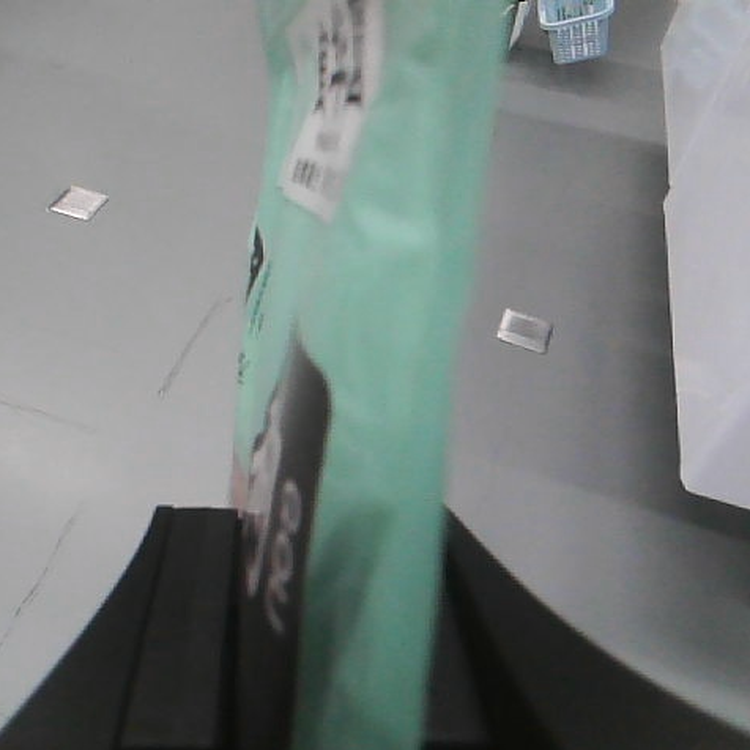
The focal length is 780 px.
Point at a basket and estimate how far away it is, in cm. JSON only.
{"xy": [575, 24], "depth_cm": 249.4}
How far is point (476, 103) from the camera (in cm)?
9.2
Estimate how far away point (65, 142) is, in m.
2.163
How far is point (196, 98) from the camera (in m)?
2.394
